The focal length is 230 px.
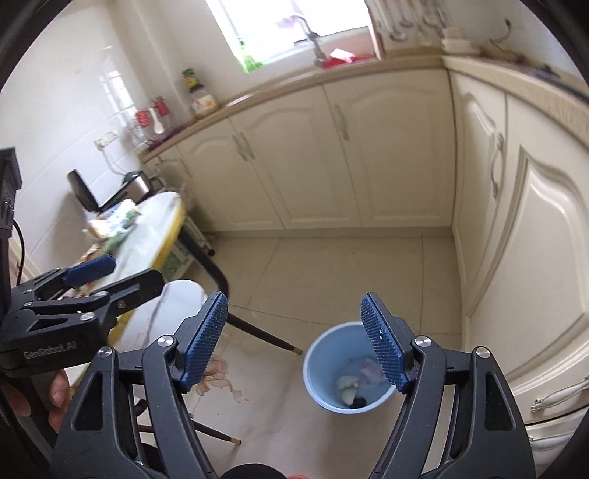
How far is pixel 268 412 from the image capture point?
621 mm

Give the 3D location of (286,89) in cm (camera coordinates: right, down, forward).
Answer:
(-1.3, -50.1, 64.9)

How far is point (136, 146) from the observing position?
3.754 feet

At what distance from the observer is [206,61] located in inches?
42.23

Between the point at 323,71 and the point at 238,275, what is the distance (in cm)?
103.0

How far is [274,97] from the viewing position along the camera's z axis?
0.688m

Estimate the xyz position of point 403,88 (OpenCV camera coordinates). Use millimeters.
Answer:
(336, -446, 510)

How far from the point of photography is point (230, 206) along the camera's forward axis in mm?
1198

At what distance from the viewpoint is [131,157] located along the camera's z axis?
112.5 cm

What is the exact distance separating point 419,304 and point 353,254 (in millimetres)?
382

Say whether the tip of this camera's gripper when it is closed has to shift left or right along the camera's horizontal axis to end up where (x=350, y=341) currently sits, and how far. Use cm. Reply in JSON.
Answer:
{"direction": "right", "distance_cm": 16.5}

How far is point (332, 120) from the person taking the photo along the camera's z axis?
68.2cm

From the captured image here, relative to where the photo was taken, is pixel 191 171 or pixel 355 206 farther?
pixel 191 171

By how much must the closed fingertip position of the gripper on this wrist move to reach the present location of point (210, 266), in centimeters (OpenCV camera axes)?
(-16.5, 2.2, 31.0)

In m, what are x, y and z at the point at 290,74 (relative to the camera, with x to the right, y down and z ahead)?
(-0.004, -0.922, 1.043)

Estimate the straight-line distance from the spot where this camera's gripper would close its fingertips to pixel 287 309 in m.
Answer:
0.845

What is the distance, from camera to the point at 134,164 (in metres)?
1.150

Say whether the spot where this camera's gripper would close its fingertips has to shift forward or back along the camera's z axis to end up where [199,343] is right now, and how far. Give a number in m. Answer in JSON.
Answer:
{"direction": "back", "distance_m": 0.052}

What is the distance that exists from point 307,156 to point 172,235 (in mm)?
659

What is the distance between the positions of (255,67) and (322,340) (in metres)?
1.426

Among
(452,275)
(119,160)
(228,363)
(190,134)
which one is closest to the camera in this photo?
(452,275)

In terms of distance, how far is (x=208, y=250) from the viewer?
1402 mm

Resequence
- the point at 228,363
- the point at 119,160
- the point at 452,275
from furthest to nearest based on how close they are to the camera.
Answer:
the point at 119,160
the point at 228,363
the point at 452,275

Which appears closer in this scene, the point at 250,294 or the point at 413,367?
the point at 413,367

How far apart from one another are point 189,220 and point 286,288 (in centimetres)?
71.9

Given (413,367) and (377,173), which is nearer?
(413,367)

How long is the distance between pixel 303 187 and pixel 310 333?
0.593 meters
